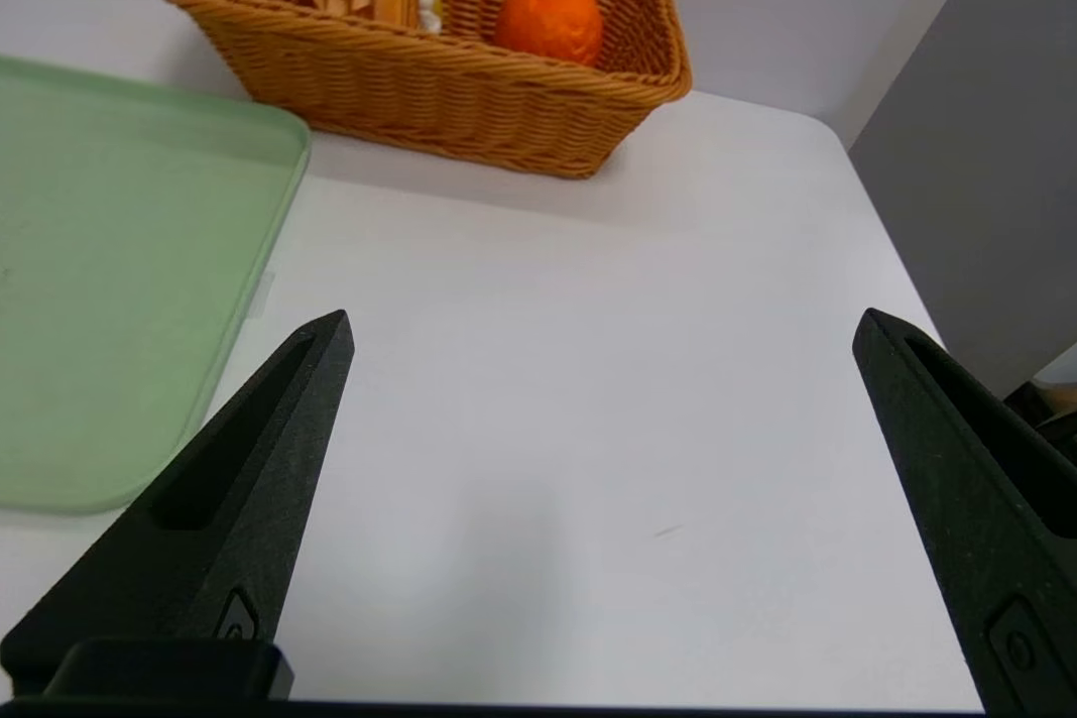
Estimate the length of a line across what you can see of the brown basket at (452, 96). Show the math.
True size ≈ 25.6 cm
Edge pixels: (244, 84), (690, 84)
Size in the image = 690 − 244 = 446 px
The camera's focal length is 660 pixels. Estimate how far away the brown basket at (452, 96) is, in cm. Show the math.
Depth = focal length × true size ÷ size in the image = 660 × 25.6 ÷ 446 = 37.9 cm
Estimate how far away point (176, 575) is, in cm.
6.6
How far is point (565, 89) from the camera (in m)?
0.357
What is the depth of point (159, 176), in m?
0.352
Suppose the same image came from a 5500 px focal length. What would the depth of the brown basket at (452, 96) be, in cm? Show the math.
Depth = focal length × true size ÷ size in the image = 5500 × 25.6 ÷ 446 = 315.7 cm
